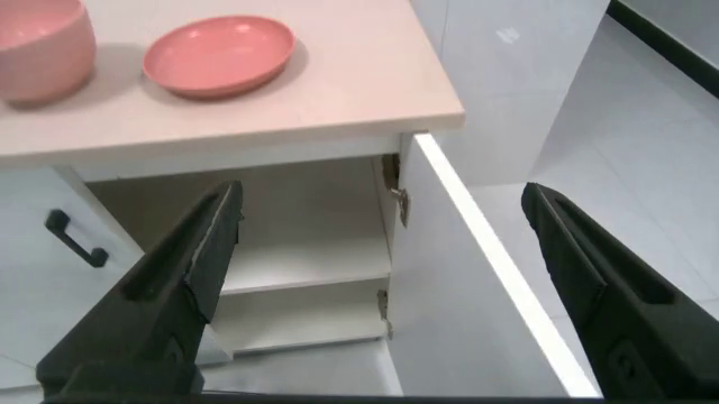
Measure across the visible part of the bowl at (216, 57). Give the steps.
Actual span ≈ 16.6 cm
Endpoints: (143, 66), (294, 48)
Span in pixels = √((294 − 143)² + (66 − 48)²) = 152 px
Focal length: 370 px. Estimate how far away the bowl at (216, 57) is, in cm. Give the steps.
Depth = focal length × actual span ÷ span in pixels = 370 × 16.6 ÷ 152 = 40.4 cm
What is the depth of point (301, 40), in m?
0.452
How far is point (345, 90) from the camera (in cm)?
37.9
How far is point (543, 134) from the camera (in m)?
1.220
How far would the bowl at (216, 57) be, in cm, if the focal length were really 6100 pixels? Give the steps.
Depth = focal length × actual span ÷ span in pixels = 6100 × 16.6 ÷ 152 = 666.2 cm
